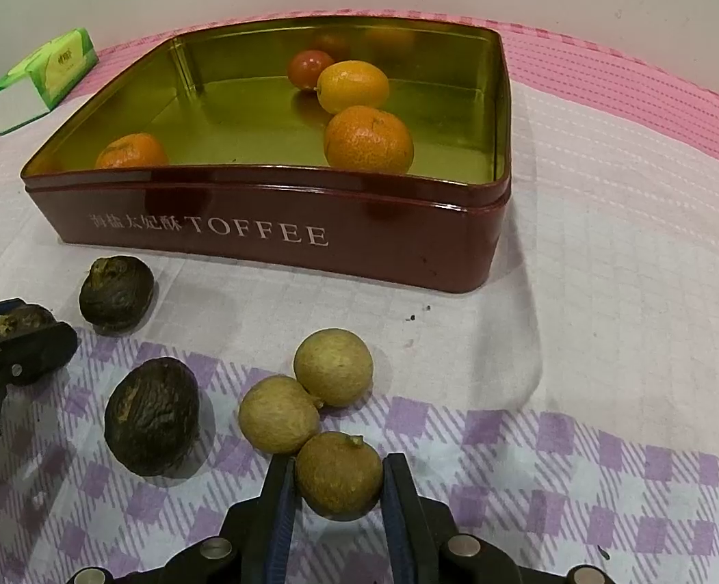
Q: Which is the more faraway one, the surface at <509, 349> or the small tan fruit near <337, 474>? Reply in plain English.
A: I think the surface at <509, 349>.
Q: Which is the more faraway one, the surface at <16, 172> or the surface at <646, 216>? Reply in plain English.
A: I think the surface at <16, 172>.
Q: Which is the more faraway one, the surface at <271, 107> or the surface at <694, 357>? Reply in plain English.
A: I think the surface at <271, 107>.
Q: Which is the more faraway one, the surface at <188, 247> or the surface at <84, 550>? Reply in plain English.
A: I think the surface at <188, 247>.
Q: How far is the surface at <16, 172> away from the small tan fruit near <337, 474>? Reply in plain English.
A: My estimate is 37.4 centimeters.
